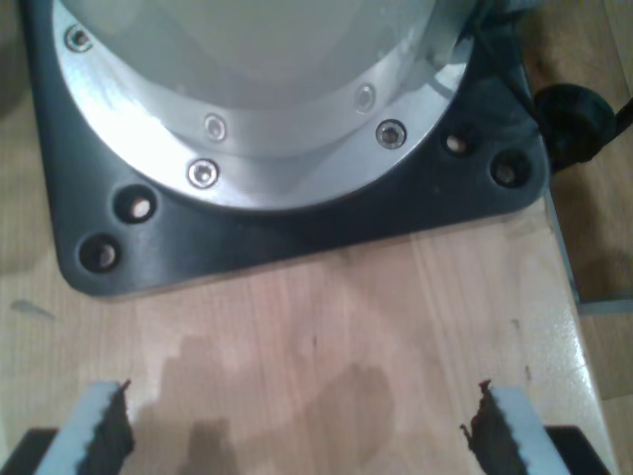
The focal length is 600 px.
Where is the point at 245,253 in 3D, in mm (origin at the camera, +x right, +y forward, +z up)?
(-21, 174, -3)

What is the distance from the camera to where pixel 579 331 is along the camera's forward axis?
176 mm

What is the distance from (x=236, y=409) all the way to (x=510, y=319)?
83mm

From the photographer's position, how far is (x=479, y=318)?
0.577ft

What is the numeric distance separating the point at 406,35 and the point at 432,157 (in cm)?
4.8

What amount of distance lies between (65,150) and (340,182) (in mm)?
81

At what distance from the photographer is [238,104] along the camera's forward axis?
0.430ft

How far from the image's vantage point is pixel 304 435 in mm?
172

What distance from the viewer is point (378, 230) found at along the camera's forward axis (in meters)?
0.174

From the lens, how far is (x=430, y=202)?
0.575ft

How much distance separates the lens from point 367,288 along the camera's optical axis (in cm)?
17.7

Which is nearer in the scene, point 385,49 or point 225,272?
point 385,49

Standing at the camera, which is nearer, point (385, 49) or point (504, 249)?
point (385, 49)

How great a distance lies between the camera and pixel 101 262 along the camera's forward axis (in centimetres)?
17.7

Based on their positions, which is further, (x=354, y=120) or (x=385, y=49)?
(x=354, y=120)

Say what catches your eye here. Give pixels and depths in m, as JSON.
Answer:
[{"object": "wooden table", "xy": [345, 327], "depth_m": 0.176}]

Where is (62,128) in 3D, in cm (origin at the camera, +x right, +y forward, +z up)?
(-7.5, 17.8, 3.3)

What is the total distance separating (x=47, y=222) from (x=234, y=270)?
58mm
